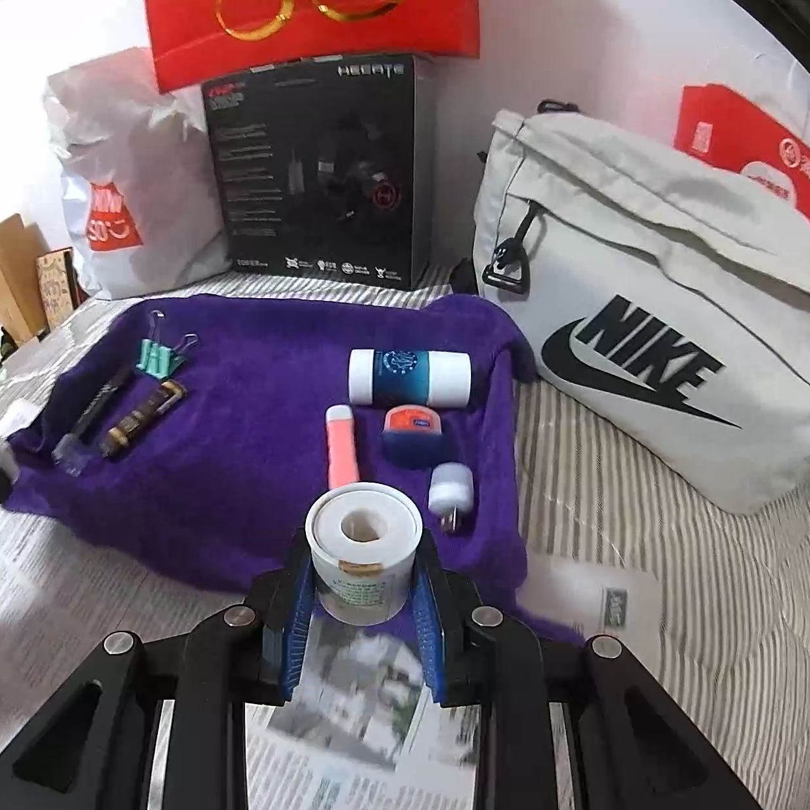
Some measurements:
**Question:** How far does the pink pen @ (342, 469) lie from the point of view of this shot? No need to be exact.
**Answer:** That's 22 centimetres.

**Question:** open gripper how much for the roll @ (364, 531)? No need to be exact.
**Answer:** Best guess: 3 centimetres.

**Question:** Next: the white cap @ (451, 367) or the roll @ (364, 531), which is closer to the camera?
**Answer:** Looks like the roll.

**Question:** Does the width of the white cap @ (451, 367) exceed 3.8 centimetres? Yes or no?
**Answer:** No

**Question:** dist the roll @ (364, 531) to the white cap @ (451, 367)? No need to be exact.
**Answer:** My estimate is 16 centimetres.

